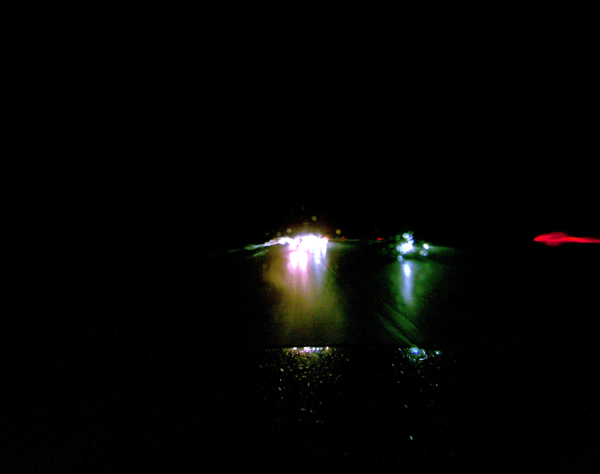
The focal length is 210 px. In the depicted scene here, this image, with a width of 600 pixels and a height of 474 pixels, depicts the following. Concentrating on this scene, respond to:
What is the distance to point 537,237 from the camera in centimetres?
2746

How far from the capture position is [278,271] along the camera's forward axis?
10737 mm

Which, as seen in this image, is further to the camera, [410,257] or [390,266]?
[410,257]

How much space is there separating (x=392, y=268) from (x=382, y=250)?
734 centimetres

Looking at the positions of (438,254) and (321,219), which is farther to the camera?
(321,219)

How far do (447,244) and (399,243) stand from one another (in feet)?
25.7

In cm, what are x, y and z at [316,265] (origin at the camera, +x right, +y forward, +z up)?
(88, 1235, -154)

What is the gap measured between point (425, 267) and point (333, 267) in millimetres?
4439

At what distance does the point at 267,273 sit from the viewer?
10.1 meters

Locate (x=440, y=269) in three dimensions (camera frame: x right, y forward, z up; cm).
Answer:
(637, 961, -138)

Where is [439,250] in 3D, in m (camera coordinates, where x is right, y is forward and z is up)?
(12.78, 19.41, -1.04)

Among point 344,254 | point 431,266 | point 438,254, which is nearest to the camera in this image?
point 431,266

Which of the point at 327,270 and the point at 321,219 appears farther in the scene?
the point at 321,219

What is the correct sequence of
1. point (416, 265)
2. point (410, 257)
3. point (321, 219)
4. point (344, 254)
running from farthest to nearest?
point (321, 219) → point (344, 254) → point (410, 257) → point (416, 265)

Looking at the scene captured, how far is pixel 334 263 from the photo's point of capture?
13.3m

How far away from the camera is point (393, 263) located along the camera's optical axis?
12.3m

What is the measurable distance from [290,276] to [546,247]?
15.0 meters

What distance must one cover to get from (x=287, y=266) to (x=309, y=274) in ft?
10.0

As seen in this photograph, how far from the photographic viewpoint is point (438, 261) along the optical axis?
12.5m

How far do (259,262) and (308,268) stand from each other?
5084 mm

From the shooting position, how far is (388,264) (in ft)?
38.8

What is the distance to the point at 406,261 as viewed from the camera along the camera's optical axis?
42.6 ft

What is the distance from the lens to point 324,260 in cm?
1467
